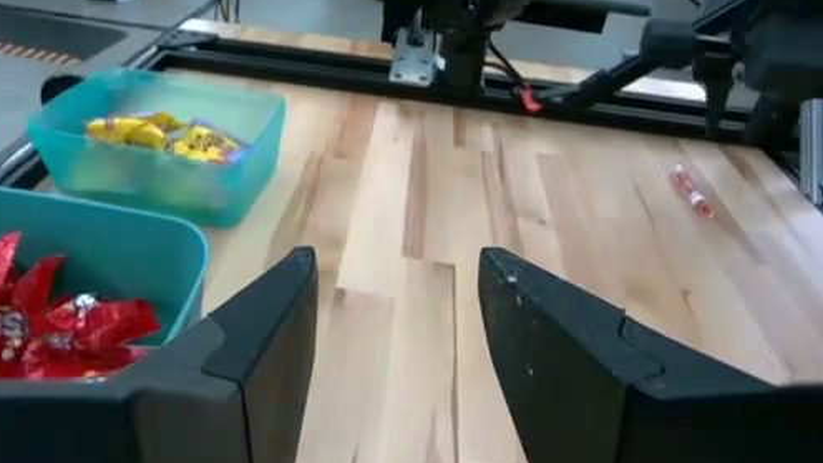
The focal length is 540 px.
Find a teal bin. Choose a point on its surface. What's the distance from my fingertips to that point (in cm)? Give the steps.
Where the fingertips would meet: pixel (401, 269), depth: about 11.0 cm
Teal bin: pixel (126, 176), depth: about 42.3 cm
Ahead = object depth - fingertip depth = 42.3 - 11.0 = 31.3 cm
Right of the fingertips: about -18.7 cm
Down from the fingertips: about -1.8 cm
Total distance = sqrt(ahead^2 + right^2 + down^2) = sqrt(31.3^2 + (-18.7)^2 + (-1.8)^2) = 36.5 cm
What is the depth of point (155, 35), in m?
2.978
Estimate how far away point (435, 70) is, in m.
0.668
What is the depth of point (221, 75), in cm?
66.4
